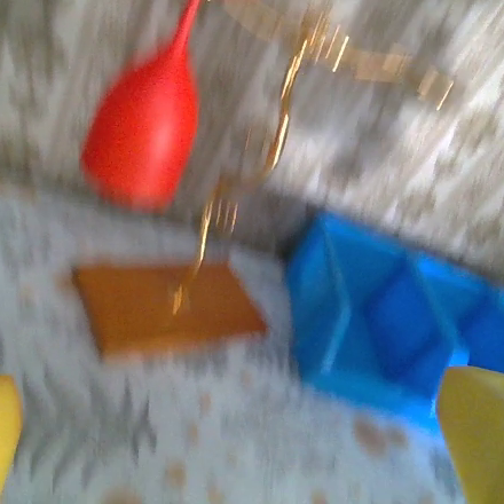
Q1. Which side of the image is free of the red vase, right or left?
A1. Right.

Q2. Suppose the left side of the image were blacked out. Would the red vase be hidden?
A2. Yes.

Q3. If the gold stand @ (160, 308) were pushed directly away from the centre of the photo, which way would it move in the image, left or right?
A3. Left.

